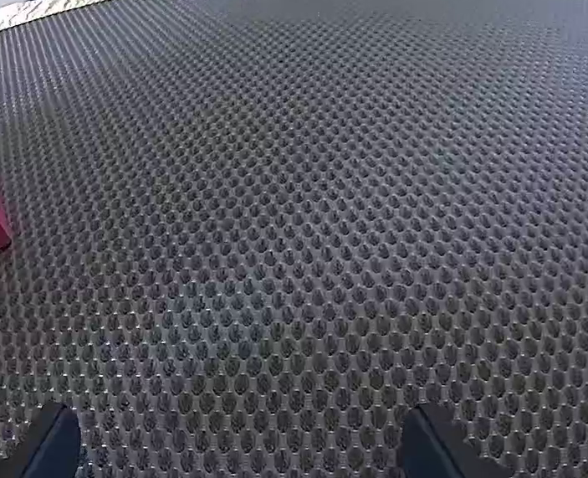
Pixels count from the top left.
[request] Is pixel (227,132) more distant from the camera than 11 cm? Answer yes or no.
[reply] yes
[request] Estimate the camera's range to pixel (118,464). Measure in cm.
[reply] 12.1 cm
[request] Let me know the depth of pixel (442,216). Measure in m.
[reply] 0.170 m
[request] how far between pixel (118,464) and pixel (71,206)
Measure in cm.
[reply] 10.7 cm
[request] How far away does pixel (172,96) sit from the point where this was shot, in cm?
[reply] 23.4 cm
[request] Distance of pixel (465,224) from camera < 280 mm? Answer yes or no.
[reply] yes
